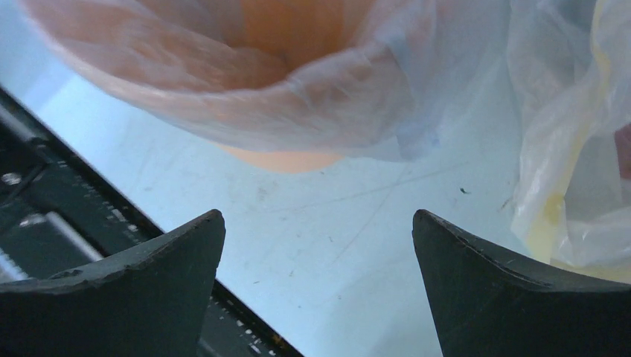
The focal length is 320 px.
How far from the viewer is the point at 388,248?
1.163ft

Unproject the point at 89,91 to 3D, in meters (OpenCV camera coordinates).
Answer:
(-0.290, -0.111, 0.402)

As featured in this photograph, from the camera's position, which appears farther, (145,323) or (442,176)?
(442,176)

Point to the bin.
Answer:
[279,158]

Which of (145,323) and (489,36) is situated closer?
(145,323)

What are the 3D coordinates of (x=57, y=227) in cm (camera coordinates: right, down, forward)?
(-30.4, 5.8, 37.1)

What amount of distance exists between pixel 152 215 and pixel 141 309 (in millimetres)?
328

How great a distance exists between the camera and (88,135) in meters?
0.392

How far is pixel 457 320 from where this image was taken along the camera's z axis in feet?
0.334

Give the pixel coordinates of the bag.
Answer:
[335,97]

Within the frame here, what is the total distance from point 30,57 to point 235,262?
0.382m

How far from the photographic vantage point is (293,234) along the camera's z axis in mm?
362

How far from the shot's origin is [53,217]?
37.3cm

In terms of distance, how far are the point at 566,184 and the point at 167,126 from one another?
16.82 inches

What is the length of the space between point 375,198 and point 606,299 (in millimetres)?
316

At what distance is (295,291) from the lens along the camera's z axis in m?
0.351

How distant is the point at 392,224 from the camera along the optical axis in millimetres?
359

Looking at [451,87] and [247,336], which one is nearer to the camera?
[247,336]

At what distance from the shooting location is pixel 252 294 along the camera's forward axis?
1.157 ft
